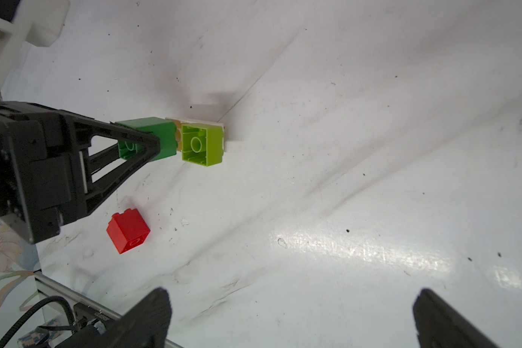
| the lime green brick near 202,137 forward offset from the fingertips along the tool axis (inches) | 5.7 |
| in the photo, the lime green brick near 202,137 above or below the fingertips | above |
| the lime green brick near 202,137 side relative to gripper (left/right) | left |
